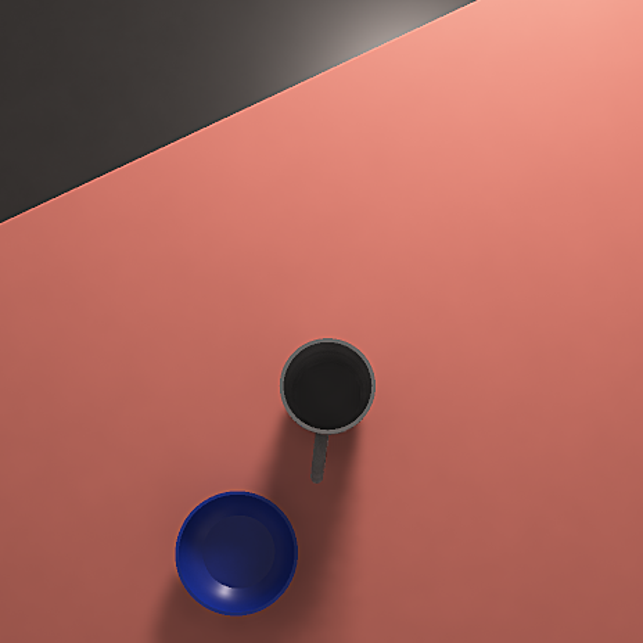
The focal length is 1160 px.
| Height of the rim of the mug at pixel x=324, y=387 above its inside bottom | 8.1 cm |
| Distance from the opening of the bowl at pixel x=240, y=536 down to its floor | 2.3 cm |
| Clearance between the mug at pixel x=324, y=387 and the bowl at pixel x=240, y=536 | 3.6 cm |
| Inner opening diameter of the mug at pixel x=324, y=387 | 6.8 cm |
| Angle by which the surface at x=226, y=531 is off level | 0° |
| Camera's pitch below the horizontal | 81° |
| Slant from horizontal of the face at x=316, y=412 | 0° |
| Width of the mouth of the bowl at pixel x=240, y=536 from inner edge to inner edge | 9.2 cm |
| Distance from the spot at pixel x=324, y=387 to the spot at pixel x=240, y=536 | 14.1 cm |
